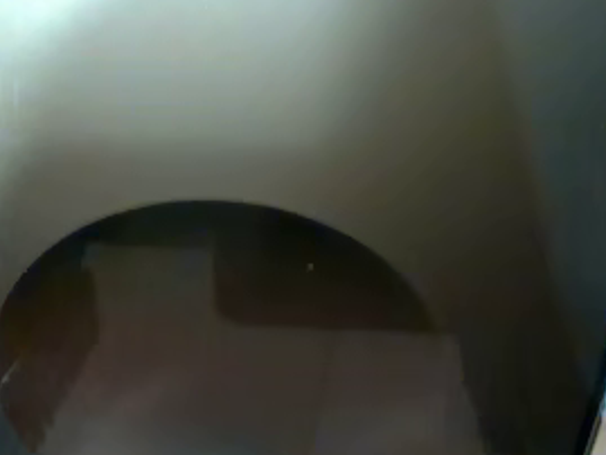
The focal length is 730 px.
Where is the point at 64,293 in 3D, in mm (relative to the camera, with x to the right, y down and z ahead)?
(-24, 7, 72)

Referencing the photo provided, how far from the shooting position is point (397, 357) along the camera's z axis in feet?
0.251

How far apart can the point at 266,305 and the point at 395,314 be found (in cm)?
1.3

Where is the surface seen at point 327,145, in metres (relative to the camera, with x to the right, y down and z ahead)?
(0.002, -0.007, 0.065)

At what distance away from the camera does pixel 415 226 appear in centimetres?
6.9

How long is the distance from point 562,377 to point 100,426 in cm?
5.0

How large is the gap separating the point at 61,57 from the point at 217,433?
4.4 cm

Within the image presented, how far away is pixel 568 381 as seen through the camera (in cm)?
7.8

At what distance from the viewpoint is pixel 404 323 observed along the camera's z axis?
0.245 feet

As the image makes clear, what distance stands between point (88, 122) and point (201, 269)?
1.8 cm

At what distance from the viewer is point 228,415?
80 mm

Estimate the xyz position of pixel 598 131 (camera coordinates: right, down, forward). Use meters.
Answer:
(0.025, -0.008, 0.065)

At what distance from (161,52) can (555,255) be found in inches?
1.61

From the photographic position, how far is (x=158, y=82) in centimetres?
6.2

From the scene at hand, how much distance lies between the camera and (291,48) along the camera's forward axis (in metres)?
0.061

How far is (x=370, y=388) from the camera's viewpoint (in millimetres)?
78

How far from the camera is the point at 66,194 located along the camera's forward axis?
0.066 meters
